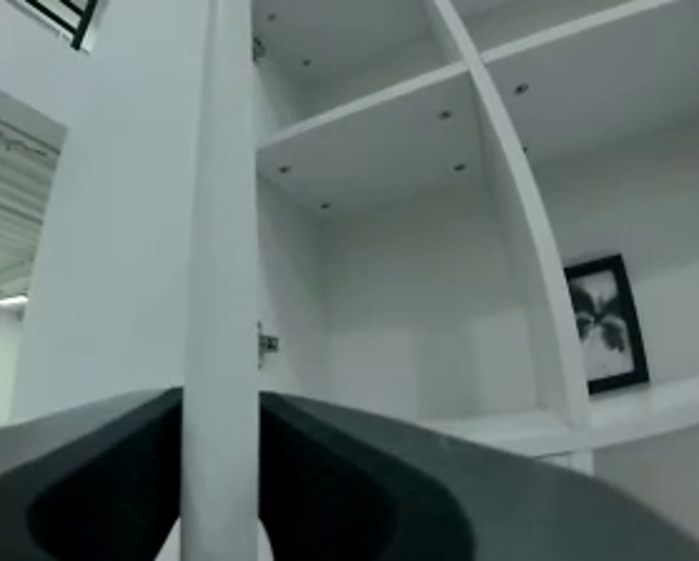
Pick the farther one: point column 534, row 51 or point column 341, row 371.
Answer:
Point column 341, row 371.
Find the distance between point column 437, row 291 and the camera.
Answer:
52.5 cm.
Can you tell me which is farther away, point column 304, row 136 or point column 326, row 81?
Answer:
Point column 326, row 81.
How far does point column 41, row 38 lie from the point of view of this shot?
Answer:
101.6 cm.
